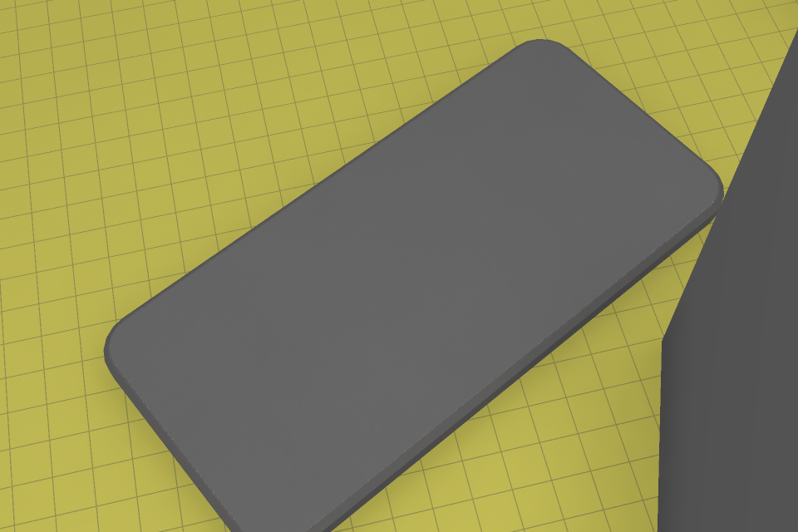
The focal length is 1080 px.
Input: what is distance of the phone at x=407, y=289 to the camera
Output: 27.8 cm
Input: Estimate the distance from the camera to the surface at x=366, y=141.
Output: 31.1 cm
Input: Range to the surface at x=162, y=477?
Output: 26.4 cm
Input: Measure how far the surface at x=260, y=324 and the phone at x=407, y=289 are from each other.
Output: 3.9 cm
